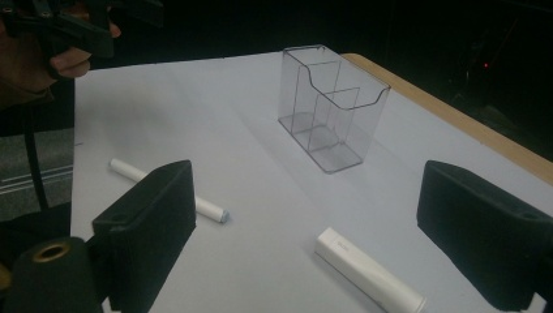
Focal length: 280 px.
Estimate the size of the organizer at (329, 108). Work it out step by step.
Real size ~ 12.3 cm
Edge pixels: (307, 153), (341, 57)
Size in pixels = sqrt((341 - 307)**2 + (153 - 57)**2) = 102 px
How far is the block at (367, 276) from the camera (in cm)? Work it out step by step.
Real size ~ 2.4 cm
Edge pixels: (359, 288), (377, 263)
Size in pixels = sqrt((377 - 359)**2 + (288 - 263)**2) = 31 px
Depth = focal length * real size / size in pixels = 280 * 2.4 / 31 = 21.7 cm
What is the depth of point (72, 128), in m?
1.336
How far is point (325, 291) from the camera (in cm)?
22.3
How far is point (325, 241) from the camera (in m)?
0.235
